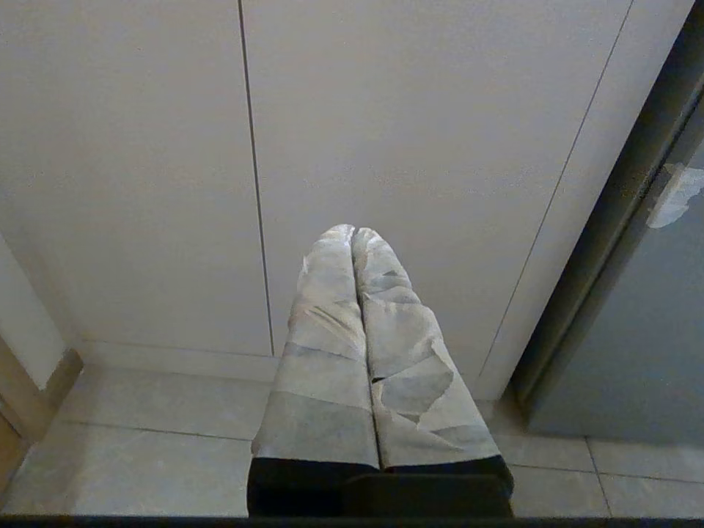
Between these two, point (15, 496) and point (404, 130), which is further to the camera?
point (15, 496)

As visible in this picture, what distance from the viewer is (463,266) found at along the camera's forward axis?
35.25 inches

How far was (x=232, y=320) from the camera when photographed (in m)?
1.042

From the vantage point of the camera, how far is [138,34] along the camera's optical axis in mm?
623

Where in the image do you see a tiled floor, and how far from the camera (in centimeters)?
(169,441), 107.6 centimeters

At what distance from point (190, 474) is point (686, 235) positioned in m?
1.035

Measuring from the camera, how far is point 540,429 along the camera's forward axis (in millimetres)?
1135

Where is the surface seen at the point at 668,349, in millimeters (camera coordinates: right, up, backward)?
(574, -156, -916)

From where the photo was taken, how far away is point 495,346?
106.9cm

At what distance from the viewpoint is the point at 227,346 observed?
1109 mm

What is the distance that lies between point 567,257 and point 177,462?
0.917 m

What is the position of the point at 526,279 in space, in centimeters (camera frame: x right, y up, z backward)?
(32.5, -2.8, -92.4)

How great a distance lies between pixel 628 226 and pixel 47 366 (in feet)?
4.009

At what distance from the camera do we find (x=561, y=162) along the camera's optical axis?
0.749m

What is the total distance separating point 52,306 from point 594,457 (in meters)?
1.302

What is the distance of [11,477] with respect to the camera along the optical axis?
0.969 m

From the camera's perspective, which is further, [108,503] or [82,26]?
[108,503]
